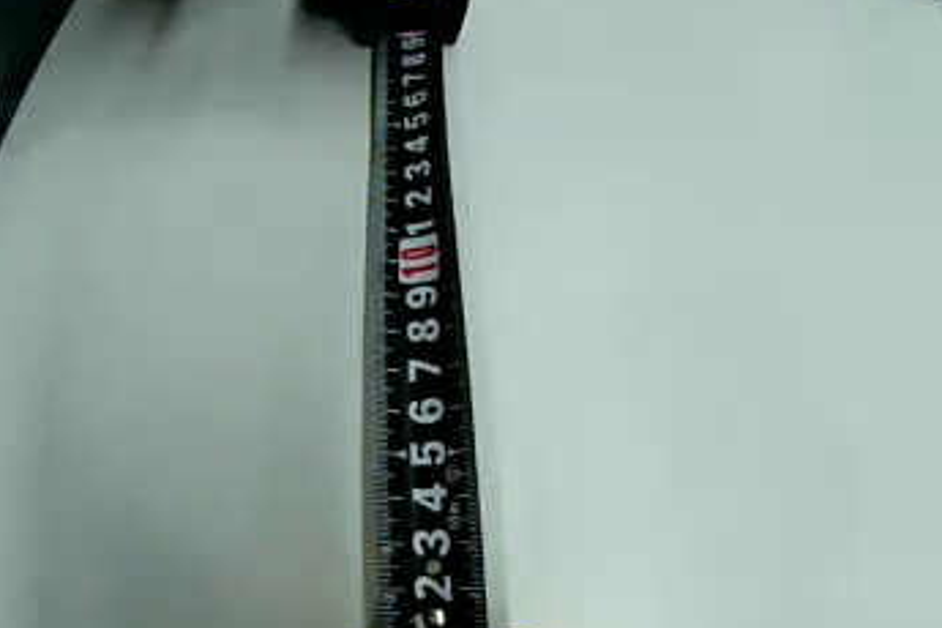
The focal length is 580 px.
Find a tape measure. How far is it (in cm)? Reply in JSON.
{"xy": [427, 552], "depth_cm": 11.2}
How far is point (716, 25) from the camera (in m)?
0.200
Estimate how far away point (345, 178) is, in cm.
17.0
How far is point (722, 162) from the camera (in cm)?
17.4
